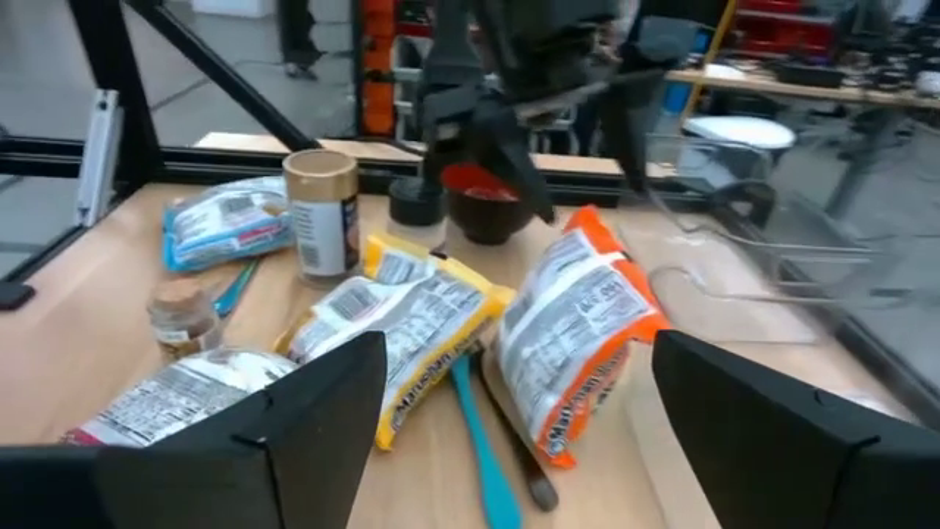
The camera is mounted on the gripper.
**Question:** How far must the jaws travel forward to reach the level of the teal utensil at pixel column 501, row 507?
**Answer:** Around 108 mm.

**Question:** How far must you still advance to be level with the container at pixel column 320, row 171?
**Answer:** Around 281 mm.

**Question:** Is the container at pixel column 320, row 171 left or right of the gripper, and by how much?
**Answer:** 131 mm to the left.

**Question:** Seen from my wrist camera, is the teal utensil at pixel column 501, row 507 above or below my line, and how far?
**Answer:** 167 mm down.

